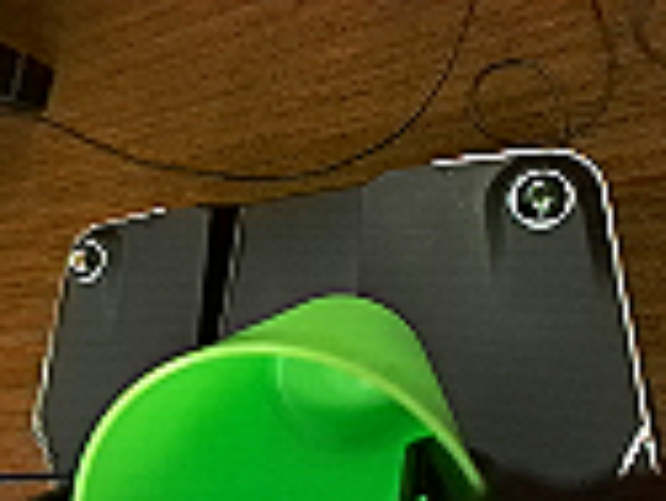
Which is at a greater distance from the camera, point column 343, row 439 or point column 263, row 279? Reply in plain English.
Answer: Between point column 263, row 279 and point column 343, row 439, the one that lies farther from the camera is point column 263, row 279.
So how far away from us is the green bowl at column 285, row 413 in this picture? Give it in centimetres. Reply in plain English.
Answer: Seen from the camera, the green bowl at column 285, row 413 lies at a depth of 18.7 cm.
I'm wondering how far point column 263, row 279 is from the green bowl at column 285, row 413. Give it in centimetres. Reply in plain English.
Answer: Taking depth into account, the green bowl at column 285, row 413 and point column 263, row 279 are 39.0 cm apart.
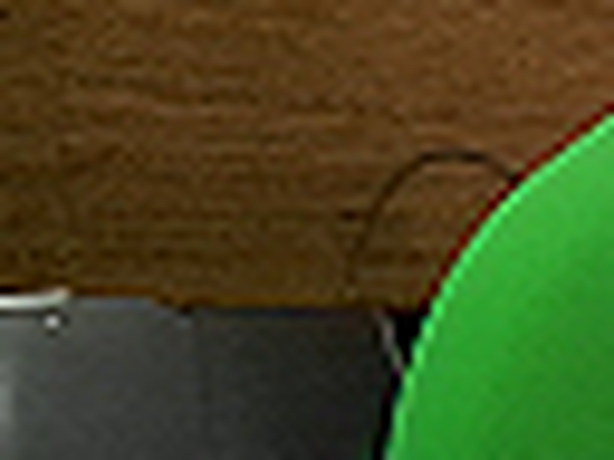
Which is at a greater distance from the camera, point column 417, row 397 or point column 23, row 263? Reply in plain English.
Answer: Between point column 23, row 263 and point column 417, row 397, the one that lies farther from the camera is point column 23, row 263.
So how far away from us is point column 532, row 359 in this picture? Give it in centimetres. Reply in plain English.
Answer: Seen from the camera, point column 532, row 359 lies at a depth of 12.3 cm.
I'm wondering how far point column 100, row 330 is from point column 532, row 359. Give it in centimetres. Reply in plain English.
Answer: Taking depth into account, point column 532, row 359 and point column 100, row 330 are 43.0 cm apart.
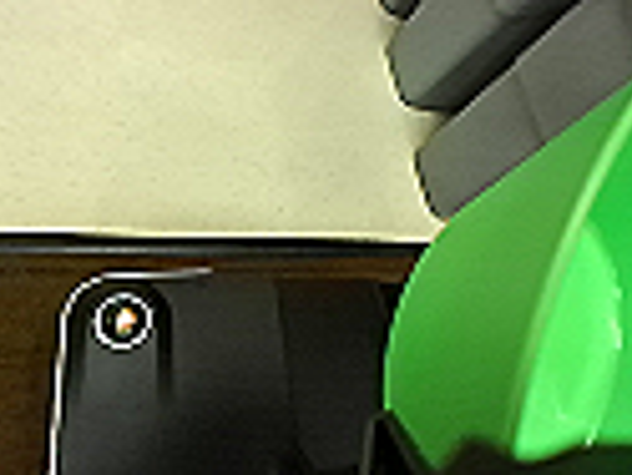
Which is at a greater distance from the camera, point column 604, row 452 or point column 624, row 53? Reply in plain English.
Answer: Between point column 624, row 53 and point column 604, row 452, the one that lies farther from the camera is point column 624, row 53.
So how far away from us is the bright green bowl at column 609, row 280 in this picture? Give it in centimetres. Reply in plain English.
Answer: Seen from the camera, the bright green bowl at column 609, row 280 lies at a depth of 18.2 cm.
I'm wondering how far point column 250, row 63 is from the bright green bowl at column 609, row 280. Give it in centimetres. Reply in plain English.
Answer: Taking depth into account, the bright green bowl at column 609, row 280 and point column 250, row 63 are 97.9 cm apart.
